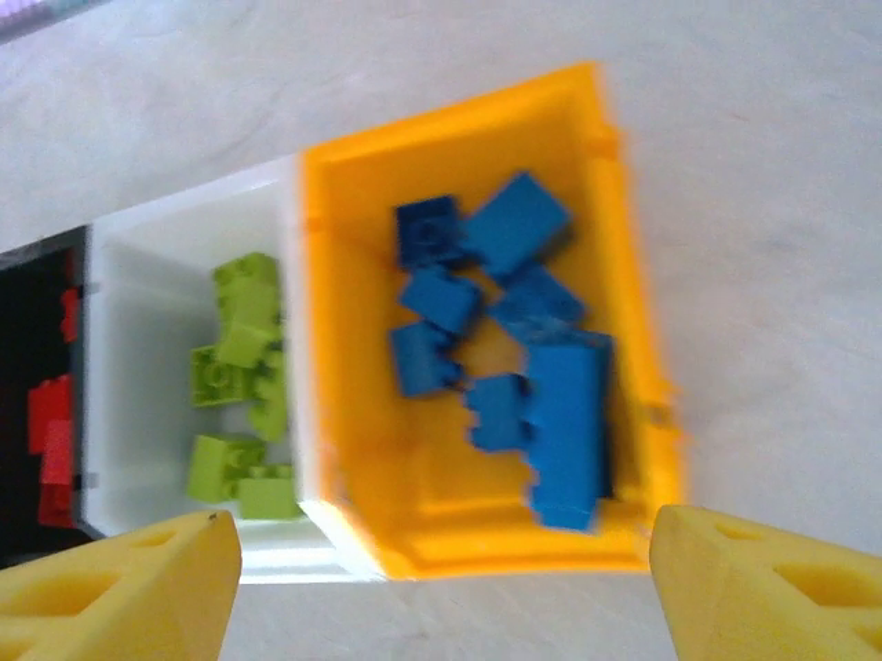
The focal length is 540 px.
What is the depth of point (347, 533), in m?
0.208
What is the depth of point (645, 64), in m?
0.256
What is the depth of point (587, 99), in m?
0.184
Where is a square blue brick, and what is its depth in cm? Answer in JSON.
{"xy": [521, 221], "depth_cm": 23.1}
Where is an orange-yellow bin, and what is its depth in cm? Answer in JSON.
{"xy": [436, 506], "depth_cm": 25.5}
